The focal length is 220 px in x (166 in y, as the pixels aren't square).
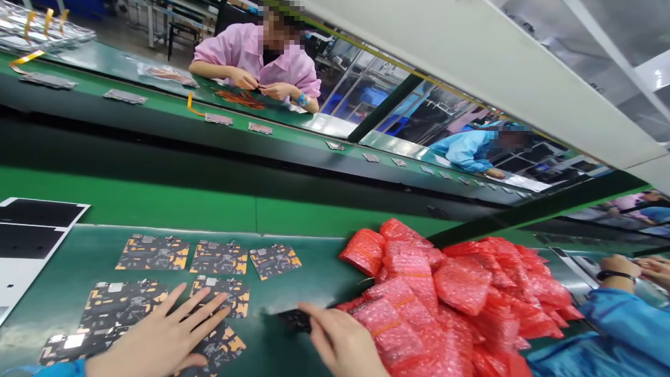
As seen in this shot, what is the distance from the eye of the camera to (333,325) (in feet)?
0.898

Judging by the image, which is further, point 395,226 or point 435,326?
point 395,226

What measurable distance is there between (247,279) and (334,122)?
2976 mm

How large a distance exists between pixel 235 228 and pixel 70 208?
275 millimetres

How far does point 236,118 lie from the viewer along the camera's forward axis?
2.493 feet

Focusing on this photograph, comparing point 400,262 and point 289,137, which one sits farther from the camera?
point 289,137

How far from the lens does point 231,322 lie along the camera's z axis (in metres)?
0.302

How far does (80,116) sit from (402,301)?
0.866 meters

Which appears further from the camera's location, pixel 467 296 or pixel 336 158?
pixel 336 158

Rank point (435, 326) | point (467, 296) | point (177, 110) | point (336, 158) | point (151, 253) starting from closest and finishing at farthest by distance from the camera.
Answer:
1. point (151, 253)
2. point (435, 326)
3. point (467, 296)
4. point (177, 110)
5. point (336, 158)

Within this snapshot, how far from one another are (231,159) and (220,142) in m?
0.101

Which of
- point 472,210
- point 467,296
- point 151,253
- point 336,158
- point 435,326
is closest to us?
point 151,253

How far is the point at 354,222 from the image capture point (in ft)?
2.194

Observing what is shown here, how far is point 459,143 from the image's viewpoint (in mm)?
1823

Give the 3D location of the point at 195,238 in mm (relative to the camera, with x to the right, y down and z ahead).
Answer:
(-255, 121, 358)

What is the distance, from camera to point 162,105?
594mm

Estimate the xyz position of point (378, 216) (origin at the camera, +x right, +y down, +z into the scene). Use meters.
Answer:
(0.133, 0.120, 0.756)

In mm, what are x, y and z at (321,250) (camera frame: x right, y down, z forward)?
(-33, 187, 502)

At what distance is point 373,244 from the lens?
1.819 ft

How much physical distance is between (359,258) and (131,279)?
417 mm

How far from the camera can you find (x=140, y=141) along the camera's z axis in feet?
1.453

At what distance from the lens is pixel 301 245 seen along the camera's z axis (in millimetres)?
477

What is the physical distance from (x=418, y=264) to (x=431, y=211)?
1.737 ft
